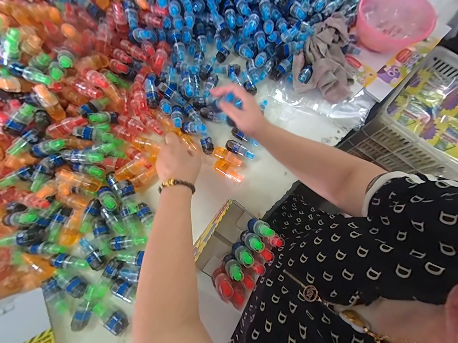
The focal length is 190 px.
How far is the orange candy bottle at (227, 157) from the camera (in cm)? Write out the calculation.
Edges: (213, 149), (242, 165)
Actual size: about 8.2 cm
Size in pixels = sqrt((242 - 213)^2 + (165 - 149)^2) = 33 px
Depth = focal length * actual size / size in pixels = 190 * 8.2 / 33 = 47.2 cm
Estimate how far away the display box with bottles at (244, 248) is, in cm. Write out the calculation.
Edges: (269, 225), (218, 295)
Actual size: about 18.4 cm
Size in pixels = sqrt((269 - 218)^2 + (295 - 225)^2) = 87 px
Depth = focal length * actual size / size in pixels = 190 * 18.4 / 87 = 40.2 cm
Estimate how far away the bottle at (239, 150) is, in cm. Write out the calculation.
Edges: (225, 143), (254, 156)
Actual size: about 8.1 cm
Size in pixels = sqrt((254 - 225)^2 + (156 - 143)^2) = 32 px
Depth = focal length * actual size / size in pixels = 190 * 8.1 / 32 = 48.1 cm
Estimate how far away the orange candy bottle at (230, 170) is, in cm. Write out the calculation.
Edges: (215, 162), (242, 179)
Actual size: about 8.3 cm
Size in pixels = sqrt((242 - 215)^2 + (179 - 162)^2) = 32 px
Depth = focal length * actual size / size in pixels = 190 * 8.3 / 32 = 49.3 cm
